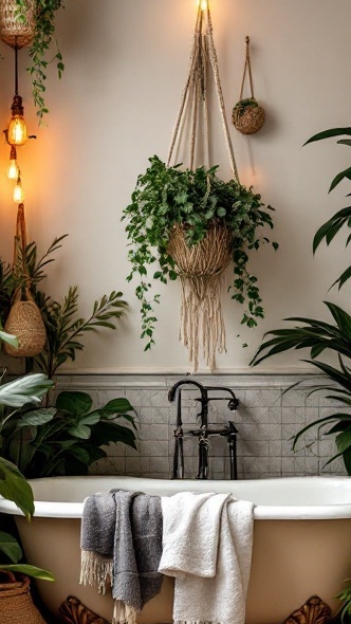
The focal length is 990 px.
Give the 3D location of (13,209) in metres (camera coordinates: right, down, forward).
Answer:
(-0.72, -0.45, 4.47)

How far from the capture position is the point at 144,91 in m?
4.47

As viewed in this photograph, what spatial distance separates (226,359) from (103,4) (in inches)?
64.9

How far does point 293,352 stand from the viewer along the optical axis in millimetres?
4382

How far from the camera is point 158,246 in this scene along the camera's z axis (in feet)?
13.8

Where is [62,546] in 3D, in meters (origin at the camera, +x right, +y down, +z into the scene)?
(-0.40, 0.84, 3.50)

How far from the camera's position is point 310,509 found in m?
3.36

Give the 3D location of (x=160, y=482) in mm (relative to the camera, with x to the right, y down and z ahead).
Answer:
(-63, 700, 4023)

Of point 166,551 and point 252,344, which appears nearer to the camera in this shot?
point 166,551

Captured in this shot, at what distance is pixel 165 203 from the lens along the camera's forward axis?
160 inches

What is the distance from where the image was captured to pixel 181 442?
4.24m

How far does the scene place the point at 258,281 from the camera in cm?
442

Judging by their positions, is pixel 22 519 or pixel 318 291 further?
pixel 318 291

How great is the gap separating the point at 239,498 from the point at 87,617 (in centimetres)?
84

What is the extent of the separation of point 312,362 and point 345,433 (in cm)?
32

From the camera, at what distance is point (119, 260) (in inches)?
175

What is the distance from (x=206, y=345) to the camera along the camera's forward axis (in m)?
4.36

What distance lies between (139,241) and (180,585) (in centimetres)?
148

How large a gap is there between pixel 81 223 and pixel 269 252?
84 cm

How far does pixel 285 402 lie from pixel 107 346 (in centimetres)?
83

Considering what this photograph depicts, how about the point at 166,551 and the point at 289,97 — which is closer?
the point at 166,551
